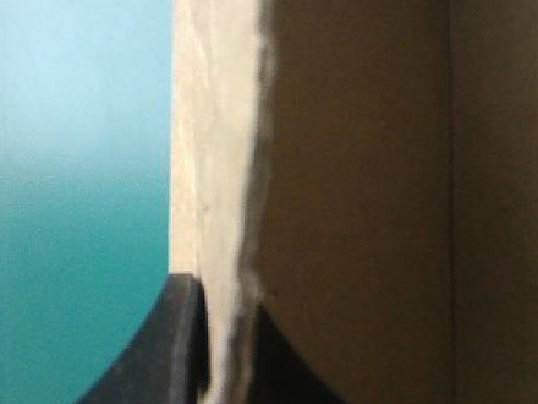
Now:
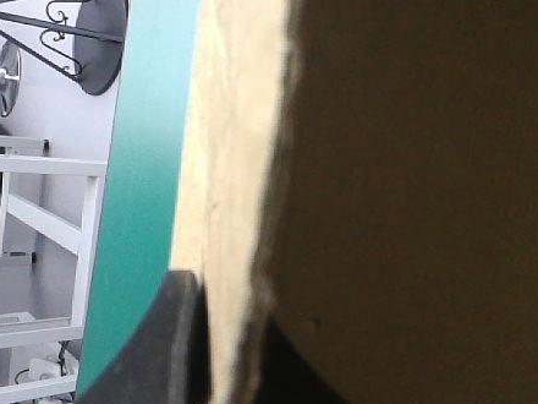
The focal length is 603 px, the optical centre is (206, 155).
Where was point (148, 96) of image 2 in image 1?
[9, 123]
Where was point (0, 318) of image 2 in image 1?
out of view
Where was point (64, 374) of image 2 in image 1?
out of view
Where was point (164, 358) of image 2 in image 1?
on the gripper
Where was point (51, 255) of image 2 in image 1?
out of view
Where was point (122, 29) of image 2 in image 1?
out of view
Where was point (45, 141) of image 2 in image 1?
out of view
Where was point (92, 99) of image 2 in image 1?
out of view
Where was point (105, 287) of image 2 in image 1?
out of view
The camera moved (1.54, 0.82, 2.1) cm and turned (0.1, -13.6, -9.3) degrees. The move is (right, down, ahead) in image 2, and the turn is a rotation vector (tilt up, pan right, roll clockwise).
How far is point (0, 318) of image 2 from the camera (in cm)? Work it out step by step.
Same point in image 1: out of view, so can't triangulate
Depth ≈ 302.8 cm
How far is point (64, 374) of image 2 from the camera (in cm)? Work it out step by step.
Same point in image 1: out of view, so can't triangulate
Depth ≈ 226.7 cm
